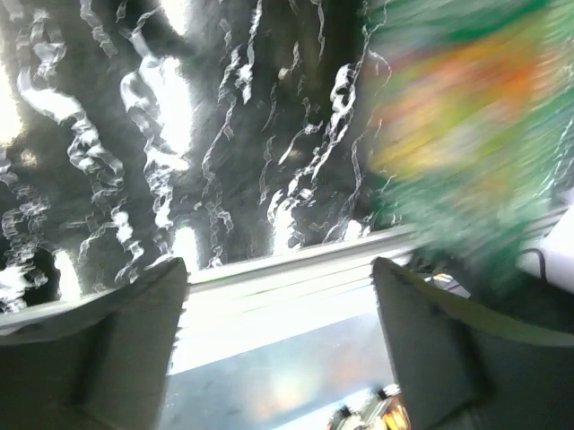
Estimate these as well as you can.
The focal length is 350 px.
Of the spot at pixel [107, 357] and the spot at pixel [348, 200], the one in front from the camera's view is the spot at pixel [107, 357].
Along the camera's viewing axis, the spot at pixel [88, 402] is 74 mm out.
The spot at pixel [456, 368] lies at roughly 81 mm from the camera.
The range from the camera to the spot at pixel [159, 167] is 275 mm.
